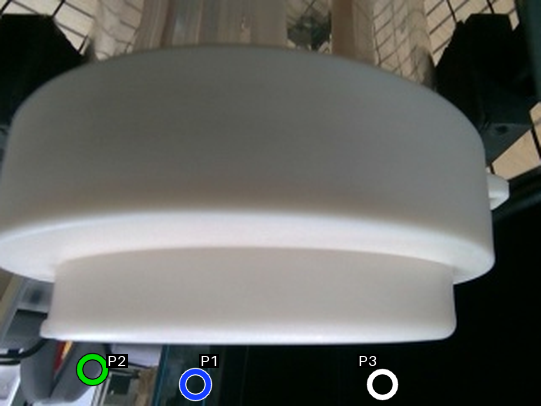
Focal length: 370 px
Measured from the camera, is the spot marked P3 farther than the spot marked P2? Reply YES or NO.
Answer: NO
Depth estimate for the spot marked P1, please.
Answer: about 1.35 m
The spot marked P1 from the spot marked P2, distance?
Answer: about 2.09 m
